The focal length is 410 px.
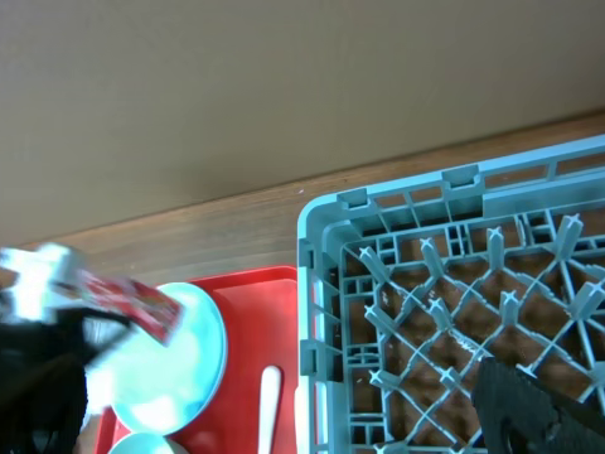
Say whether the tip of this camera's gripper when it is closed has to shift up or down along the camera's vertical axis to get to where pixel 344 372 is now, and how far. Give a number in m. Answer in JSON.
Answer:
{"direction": "down", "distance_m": 0.108}

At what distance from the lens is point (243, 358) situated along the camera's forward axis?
0.468m

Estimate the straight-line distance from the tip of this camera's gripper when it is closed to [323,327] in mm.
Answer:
294

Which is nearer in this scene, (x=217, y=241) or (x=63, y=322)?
(x=63, y=322)

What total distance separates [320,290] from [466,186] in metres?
0.163

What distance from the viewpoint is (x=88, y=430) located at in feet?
1.698

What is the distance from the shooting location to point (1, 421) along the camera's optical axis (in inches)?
2.55

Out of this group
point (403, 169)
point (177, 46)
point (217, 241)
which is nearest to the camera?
point (177, 46)

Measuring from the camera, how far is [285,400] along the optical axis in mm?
429

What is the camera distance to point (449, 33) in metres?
0.335

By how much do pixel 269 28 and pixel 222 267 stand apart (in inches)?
12.29

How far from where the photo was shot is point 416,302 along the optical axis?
406 mm

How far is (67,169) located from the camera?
51.4cm

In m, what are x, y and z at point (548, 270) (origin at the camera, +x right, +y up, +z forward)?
(0.217, -0.038, 0.371)

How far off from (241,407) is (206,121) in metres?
0.313

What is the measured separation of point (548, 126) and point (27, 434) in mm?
499

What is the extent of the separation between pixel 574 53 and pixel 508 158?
11.1cm

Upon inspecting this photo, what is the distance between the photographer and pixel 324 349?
0.373m

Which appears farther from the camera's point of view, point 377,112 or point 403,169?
point 403,169

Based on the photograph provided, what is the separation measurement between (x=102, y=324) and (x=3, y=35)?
27.7 centimetres

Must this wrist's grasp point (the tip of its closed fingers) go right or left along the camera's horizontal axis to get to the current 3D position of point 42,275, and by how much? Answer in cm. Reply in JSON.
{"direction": "left", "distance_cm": 23.9}

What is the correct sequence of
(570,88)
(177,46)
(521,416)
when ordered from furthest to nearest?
(570,88), (177,46), (521,416)

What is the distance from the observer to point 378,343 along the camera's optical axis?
0.402m

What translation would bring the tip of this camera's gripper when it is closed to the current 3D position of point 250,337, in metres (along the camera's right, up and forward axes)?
(-0.056, -0.094, 0.381)

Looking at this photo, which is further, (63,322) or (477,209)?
(477,209)

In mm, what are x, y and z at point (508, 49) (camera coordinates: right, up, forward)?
(173, 149, 351)

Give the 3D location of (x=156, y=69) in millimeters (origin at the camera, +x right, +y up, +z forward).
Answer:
(-133, 143, 364)
